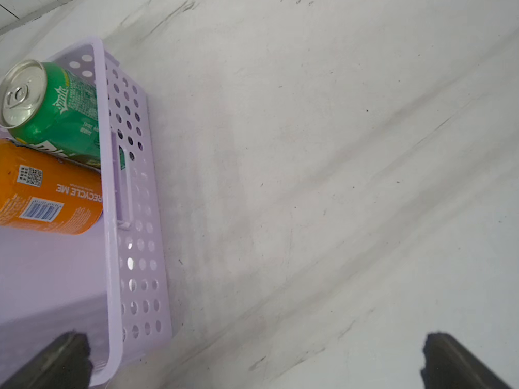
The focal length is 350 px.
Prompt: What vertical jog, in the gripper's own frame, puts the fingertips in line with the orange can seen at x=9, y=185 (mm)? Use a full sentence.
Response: The up/down offset of the orange can seen at x=9, y=185 from the tool axis, in the tool frame, is 49mm down.

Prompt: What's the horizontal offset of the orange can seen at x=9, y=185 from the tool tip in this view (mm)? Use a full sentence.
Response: I need to move sideways to line up with the orange can seen at x=9, y=185, and the move is 189mm to the left.

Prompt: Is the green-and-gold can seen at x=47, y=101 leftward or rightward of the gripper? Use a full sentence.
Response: Horizontally, the green-and-gold can seen at x=47, y=101 is offset from the gripper to the left.

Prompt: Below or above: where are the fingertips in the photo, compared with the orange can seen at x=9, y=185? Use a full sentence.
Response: In the photo, the fingertips are below the orange can seen at x=9, y=185.

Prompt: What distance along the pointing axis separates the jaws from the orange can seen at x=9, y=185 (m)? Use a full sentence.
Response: Depth-wise, along the approach, the orange can seen at x=9, y=185 lies in front of the fingers by 0.161m.

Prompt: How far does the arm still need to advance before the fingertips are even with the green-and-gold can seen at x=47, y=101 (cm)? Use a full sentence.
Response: Looking down the gripper's axis, the fingertips are behind the green-and-gold can seen at x=47, y=101 by 18.8cm.

